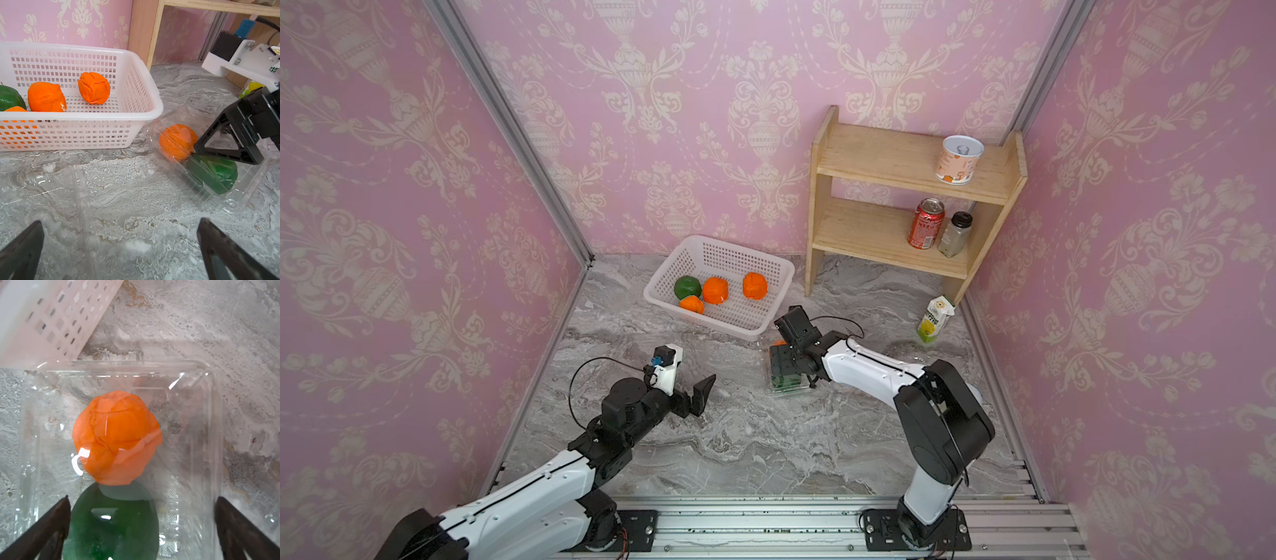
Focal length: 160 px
Forward distance along the gripper's pointing direction, fingertips to the filled container at pixel (248, 194)? In cm, please. Round it. Reply in plain English.
=> I'd say 14 cm.
Which way should the end effector shift to line up with the filled container at pixel (248, 194), left or right? Reply in plain English.
=> Right, no doubt.
